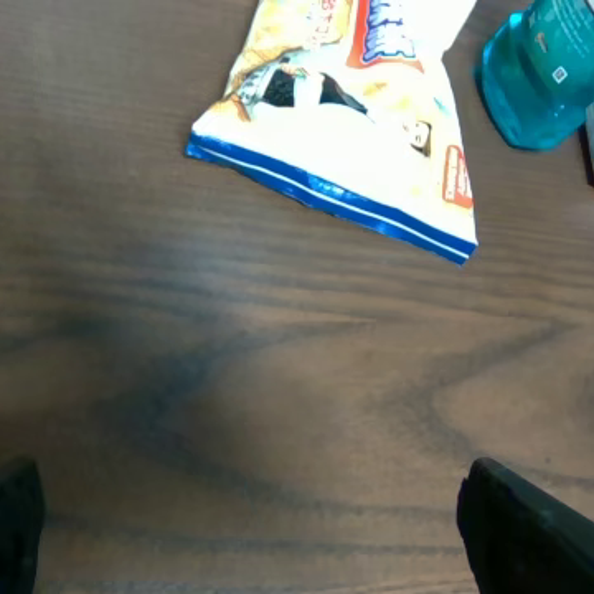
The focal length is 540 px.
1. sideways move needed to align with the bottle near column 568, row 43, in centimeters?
That's 15.6 cm right.
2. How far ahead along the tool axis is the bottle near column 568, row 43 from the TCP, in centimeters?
21.5 cm in the pointing direction.
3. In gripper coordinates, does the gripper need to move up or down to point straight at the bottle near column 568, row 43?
The gripper should go up.
